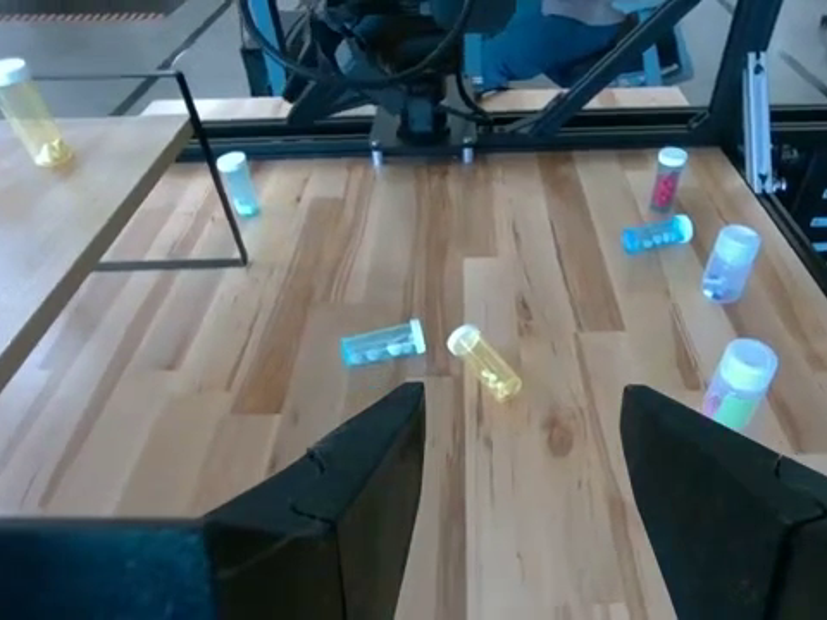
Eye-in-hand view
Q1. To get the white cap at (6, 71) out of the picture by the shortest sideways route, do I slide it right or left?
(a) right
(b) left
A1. (b) left

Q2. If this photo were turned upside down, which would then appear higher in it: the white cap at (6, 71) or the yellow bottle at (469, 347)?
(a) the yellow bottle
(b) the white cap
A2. (a) the yellow bottle

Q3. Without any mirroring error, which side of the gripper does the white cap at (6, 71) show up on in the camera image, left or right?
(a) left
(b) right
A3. (a) left

